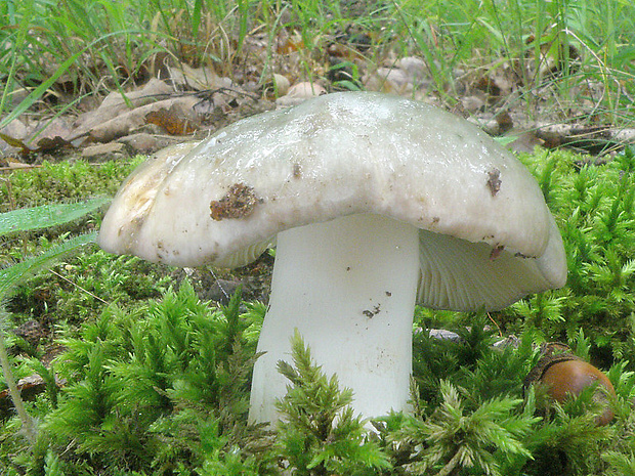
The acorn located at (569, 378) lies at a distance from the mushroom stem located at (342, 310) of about 5.8 cm.
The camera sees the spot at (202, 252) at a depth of 14.8 cm.
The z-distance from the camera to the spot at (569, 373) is 18.3 cm.
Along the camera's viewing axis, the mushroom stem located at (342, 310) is 17.0 cm out.
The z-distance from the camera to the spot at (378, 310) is 17.1 cm.
